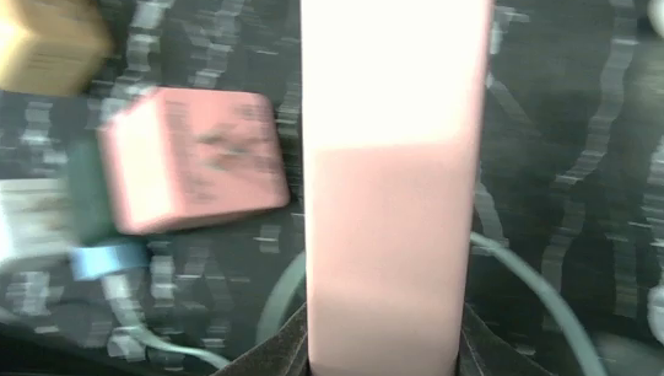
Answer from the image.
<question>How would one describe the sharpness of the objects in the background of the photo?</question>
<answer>Noticeably blurred.</answer>
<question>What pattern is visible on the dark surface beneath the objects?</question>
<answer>The dark surface bears pale, wavy, broken lines.</answer>
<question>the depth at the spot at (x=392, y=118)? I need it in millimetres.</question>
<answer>86 mm.</answer>
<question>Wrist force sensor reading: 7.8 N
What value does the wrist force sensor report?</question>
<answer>7.8 N</answer>
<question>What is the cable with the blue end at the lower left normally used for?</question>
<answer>A cable of this kind is normally used to carry electrical power or data.</answer>
